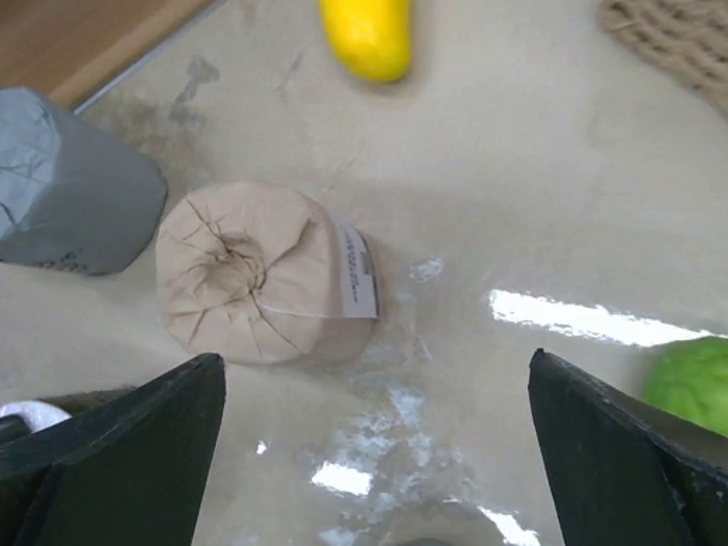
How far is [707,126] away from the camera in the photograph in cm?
33.9

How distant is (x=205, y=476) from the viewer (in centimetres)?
13.4

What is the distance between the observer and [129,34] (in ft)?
1.518

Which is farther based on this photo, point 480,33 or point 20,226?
point 480,33

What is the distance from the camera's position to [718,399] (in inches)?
10.09

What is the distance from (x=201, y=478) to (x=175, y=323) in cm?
17.9

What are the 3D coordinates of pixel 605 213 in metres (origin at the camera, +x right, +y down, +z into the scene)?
(0.153, -0.037, 0.348)

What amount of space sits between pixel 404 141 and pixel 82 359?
303 millimetres

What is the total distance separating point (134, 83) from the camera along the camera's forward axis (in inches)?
18.50

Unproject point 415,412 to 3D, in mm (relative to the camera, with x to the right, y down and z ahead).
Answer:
(34, 92, 362)

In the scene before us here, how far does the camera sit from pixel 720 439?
3.30 inches

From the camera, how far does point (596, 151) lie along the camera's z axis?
0.356 m

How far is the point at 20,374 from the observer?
457 mm

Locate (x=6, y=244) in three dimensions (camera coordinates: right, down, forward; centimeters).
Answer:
(-22.0, -1.7, 34.6)

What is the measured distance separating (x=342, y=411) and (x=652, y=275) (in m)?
0.217

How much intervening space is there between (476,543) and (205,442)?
26.5cm

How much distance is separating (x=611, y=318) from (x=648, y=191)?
0.083 meters

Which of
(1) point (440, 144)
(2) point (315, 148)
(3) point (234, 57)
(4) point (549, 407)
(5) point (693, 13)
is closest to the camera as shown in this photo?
(4) point (549, 407)

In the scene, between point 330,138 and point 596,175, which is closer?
point 596,175

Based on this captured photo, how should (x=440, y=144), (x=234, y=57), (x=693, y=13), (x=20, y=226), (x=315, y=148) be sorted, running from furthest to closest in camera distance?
(x=234, y=57) > (x=315, y=148) > (x=440, y=144) > (x=20, y=226) > (x=693, y=13)

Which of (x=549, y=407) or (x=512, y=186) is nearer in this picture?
(x=549, y=407)

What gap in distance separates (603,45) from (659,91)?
48 millimetres

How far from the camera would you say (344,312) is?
0.947 feet
